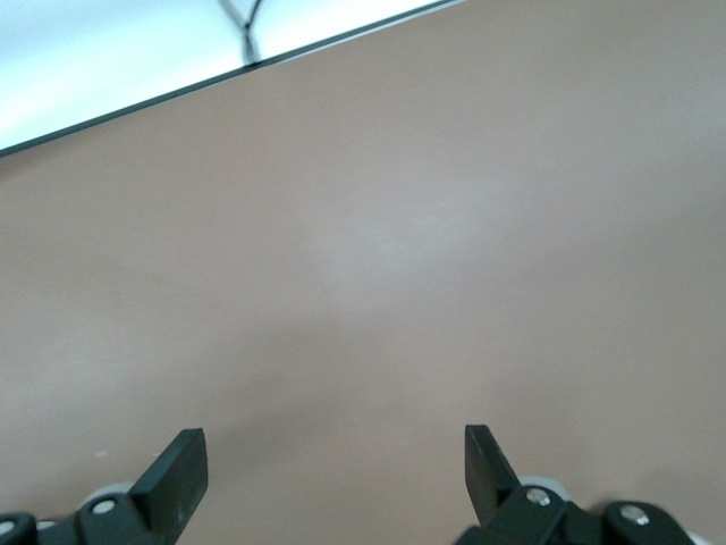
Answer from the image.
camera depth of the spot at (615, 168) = 54.8 cm
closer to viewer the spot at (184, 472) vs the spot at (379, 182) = the spot at (184, 472)
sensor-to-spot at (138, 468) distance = 51.1 cm
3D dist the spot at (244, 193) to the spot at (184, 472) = 43.3 cm
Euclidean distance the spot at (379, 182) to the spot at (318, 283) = 14.3 cm
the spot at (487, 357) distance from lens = 53.5 cm
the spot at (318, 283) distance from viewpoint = 52.7 cm
